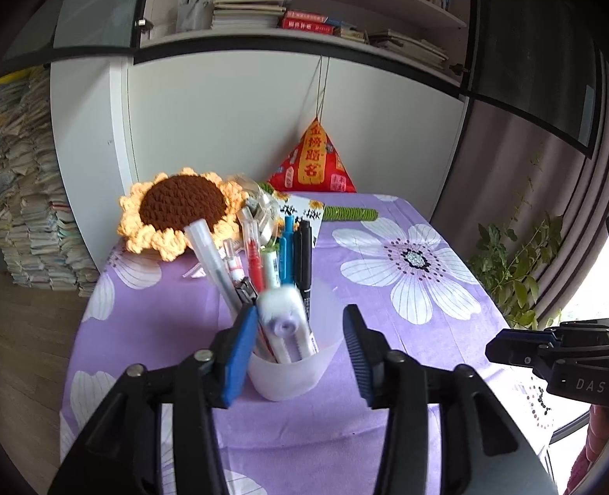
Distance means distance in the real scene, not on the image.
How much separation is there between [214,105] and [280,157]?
23.7cm

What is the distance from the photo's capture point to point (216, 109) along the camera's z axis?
500 millimetres

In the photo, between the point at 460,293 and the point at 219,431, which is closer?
the point at 219,431

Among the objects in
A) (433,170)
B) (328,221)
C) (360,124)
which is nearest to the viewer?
(328,221)

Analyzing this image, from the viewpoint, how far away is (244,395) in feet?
0.58

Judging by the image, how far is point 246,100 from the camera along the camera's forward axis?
506mm

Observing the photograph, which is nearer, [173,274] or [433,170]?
[173,274]

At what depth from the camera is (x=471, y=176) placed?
71.5cm

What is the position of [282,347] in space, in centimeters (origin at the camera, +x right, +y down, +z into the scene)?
(-1.2, 5.5, 12.4)

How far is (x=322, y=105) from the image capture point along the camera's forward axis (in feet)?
1.83

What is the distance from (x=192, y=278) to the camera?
10.86 inches

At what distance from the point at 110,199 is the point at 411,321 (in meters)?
0.75

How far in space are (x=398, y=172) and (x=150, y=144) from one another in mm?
769

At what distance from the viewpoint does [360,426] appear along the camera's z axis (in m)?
0.16

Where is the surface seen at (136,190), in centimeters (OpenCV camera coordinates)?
(-27.9, -9.5, 31.9)

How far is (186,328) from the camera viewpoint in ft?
0.72

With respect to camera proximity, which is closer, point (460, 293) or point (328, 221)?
point (460, 293)

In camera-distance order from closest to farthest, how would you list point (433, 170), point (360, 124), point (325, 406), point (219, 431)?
point (219, 431) → point (325, 406) → point (360, 124) → point (433, 170)

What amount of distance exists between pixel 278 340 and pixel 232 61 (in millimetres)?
608

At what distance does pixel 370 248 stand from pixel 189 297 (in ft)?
0.88

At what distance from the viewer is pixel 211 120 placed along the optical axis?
516 millimetres

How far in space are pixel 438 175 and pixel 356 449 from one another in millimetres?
905

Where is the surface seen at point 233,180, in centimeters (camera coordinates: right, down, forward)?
(-11.2, -10.6, 35.6)
